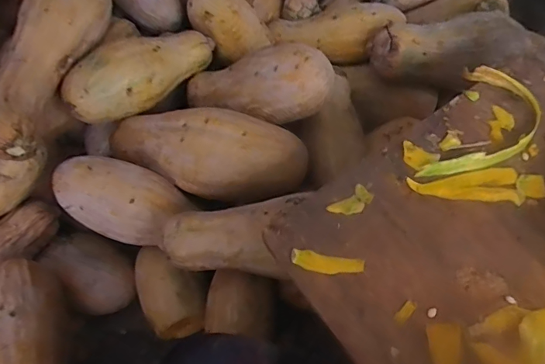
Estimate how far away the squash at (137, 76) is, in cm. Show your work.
Edges: (60, 96), (213, 49)
Real span ≈ 30.4 cm
Span in pixels = √((213 − 60)² + (96 − 49)²) = 160 px
Focal length ≈ 440 px
Depth = focal length × real span ÷ span in pixels = 440 × 30.4 ÷ 160 = 83.6 cm
